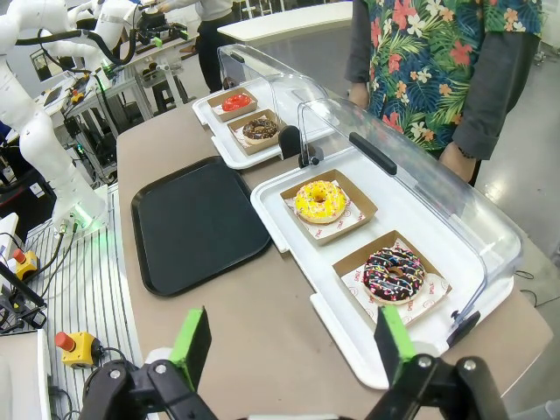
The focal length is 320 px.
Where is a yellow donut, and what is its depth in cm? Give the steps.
Location: (319, 200)
Edge pixels: (295, 202), (346, 202)
Apparent size = 346 - 295 = 51 px
True size ~ 9.3 cm
Distance = focal length * true size / apparent size = 320 * 9.3 / 51 = 58.4 cm
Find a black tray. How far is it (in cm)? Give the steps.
Location: (199, 227)
Edge pixels: (137, 250), (248, 200)
Apparent size = sqrt((248 - 137)**2 + (250 - 200)**2) = 122 px
True size ~ 25.6 cm
Distance = focal length * true size / apparent size = 320 * 25.6 / 122 = 67.1 cm
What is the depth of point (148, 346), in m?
0.458
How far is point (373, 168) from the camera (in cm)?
65.0
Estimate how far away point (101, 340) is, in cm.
63.5
